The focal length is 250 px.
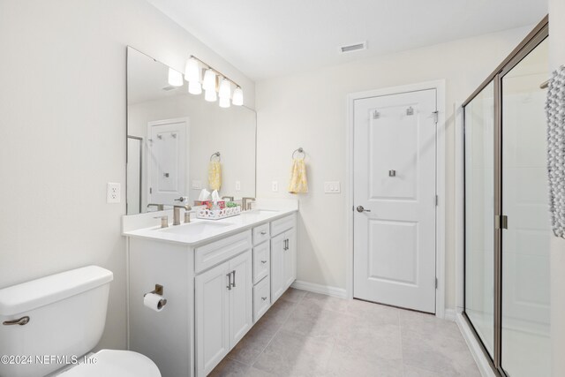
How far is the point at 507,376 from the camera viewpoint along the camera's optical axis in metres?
1.36

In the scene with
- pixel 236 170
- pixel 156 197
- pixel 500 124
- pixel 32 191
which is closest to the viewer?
pixel 32 191

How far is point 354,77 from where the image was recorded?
2475mm

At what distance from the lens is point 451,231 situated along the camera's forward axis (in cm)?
215

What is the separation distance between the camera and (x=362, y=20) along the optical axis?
1.89 metres

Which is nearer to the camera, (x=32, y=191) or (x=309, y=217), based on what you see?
(x=32, y=191)

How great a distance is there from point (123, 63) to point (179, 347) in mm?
1671

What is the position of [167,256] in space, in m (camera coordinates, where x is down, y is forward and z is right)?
(0.37, 1.36, -0.62)

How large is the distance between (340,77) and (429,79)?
793 millimetres

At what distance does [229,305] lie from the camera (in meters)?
1.58

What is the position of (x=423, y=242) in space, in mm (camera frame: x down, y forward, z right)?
(477, 2227, 1247)

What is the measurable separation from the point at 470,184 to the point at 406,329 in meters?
1.26

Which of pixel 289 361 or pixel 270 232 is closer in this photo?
pixel 289 361

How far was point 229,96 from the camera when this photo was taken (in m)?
2.41

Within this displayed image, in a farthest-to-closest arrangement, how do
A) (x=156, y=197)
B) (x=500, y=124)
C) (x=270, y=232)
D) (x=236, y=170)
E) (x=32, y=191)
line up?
1. (x=236, y=170)
2. (x=270, y=232)
3. (x=156, y=197)
4. (x=500, y=124)
5. (x=32, y=191)

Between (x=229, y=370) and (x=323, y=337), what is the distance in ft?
2.37

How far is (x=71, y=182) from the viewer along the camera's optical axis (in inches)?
51.0

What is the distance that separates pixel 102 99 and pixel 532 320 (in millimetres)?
2529

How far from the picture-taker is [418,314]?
2.22 meters

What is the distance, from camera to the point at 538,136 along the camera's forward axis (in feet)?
3.96

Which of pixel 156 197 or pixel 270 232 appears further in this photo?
pixel 270 232

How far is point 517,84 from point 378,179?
1176mm

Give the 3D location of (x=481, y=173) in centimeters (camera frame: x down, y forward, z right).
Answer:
(-10, 175, 139)
